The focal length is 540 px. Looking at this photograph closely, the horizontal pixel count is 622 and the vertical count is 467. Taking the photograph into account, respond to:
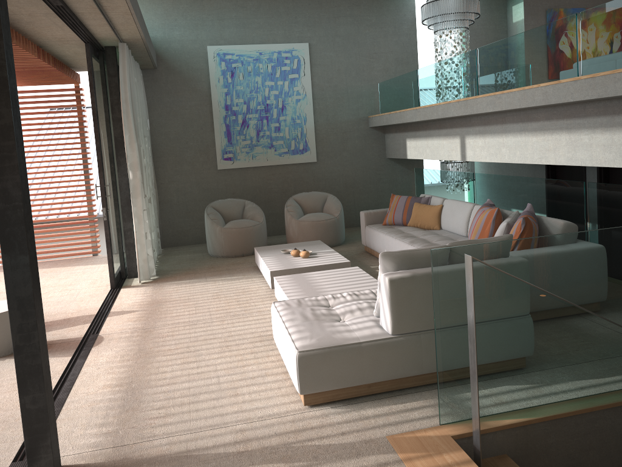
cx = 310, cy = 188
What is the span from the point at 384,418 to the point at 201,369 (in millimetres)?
1488

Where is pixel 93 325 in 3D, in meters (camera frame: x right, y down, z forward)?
(-2.08, 1.30, 5.13)

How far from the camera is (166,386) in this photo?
3.68 meters

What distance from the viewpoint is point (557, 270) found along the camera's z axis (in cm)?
304

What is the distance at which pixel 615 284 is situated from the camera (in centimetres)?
313

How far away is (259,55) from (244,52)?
0.26m

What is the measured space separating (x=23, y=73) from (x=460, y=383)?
680cm

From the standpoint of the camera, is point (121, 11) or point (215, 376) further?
point (121, 11)

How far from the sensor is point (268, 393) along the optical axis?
137 inches

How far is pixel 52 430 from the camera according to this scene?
8.92ft

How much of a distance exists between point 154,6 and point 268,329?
6181 mm

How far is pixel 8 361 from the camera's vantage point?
440 cm

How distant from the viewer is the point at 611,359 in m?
3.16

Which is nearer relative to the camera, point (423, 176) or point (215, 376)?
point (215, 376)

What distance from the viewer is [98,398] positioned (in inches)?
140

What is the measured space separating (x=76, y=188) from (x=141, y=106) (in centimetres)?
541

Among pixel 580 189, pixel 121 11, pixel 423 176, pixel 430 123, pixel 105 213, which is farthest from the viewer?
pixel 423 176

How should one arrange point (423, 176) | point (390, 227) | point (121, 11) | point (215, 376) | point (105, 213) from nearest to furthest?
point (215, 376)
point (121, 11)
point (105, 213)
point (390, 227)
point (423, 176)

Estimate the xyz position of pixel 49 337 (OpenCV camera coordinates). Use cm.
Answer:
(-239, 137, 491)

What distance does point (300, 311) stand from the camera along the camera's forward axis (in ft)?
12.4

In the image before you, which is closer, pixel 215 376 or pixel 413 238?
pixel 215 376

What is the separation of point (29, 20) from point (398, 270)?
432cm

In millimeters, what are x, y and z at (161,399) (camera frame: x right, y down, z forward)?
(-968, 1371, 3484)
